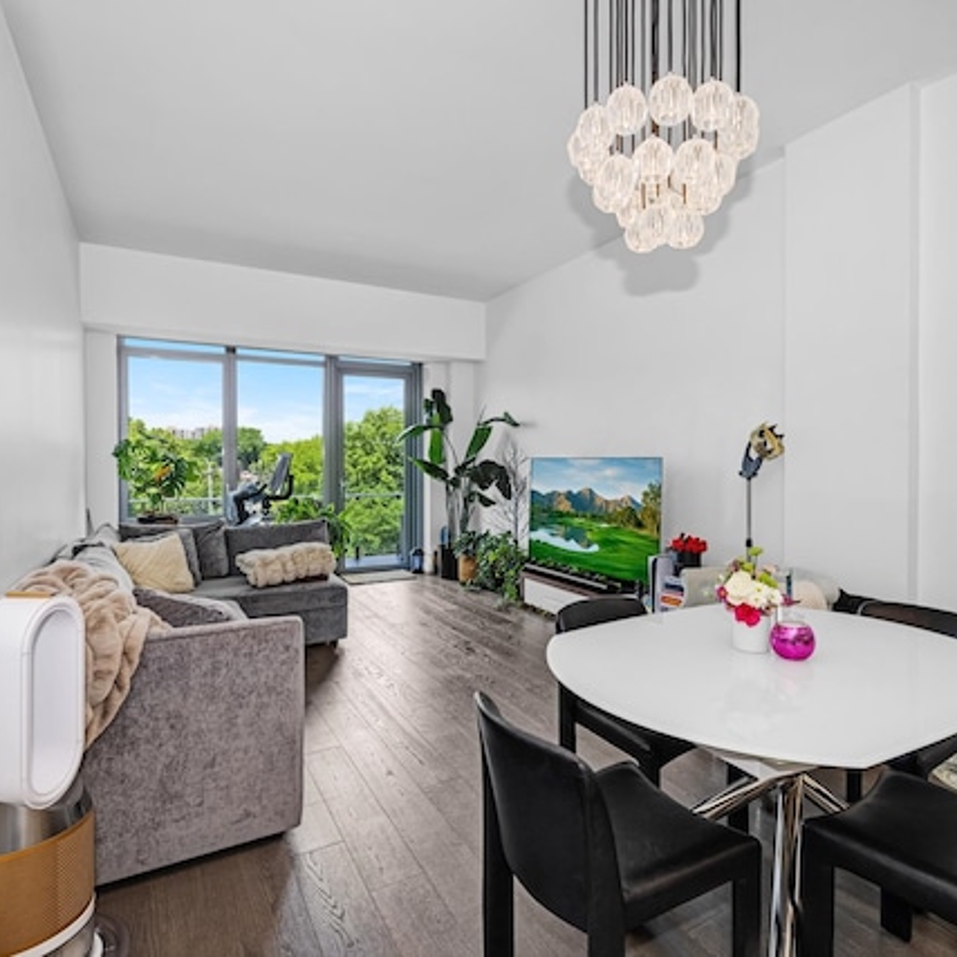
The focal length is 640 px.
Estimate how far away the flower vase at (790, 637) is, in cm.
168.5
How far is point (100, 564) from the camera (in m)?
3.283
